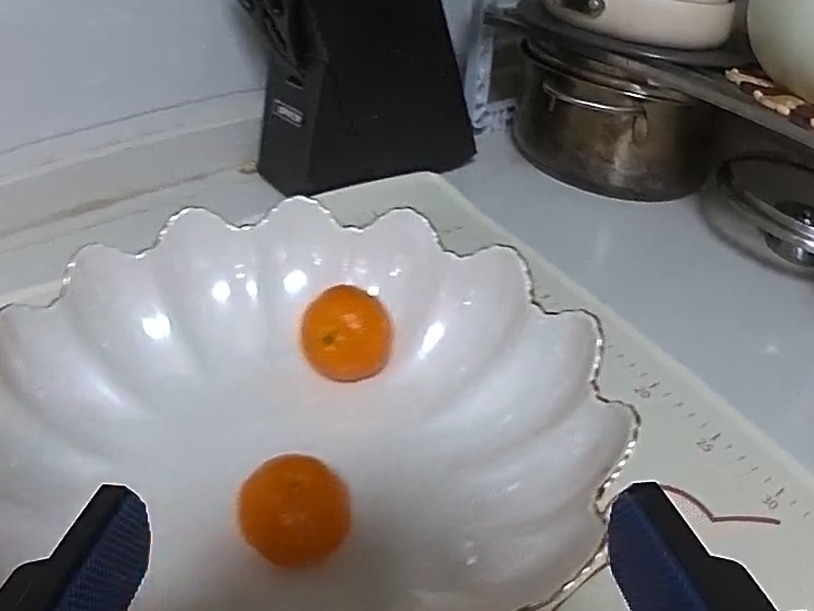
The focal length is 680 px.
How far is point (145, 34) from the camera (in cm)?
48.4
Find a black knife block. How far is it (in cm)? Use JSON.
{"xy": [370, 105], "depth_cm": 49.2}
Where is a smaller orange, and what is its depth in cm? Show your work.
Position in the image: (345, 329)
Edges: (346, 285), (346, 382)
Apparent size = 382 - 285 = 97 px
Actual size: about 5.0 cm
Distance = focal length * actual size / apparent size = 680 * 5.0 / 97 = 35.1 cm
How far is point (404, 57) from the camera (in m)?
0.484
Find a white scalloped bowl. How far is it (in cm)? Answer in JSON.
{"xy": [161, 379], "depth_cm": 34.7}
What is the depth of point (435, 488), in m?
0.304
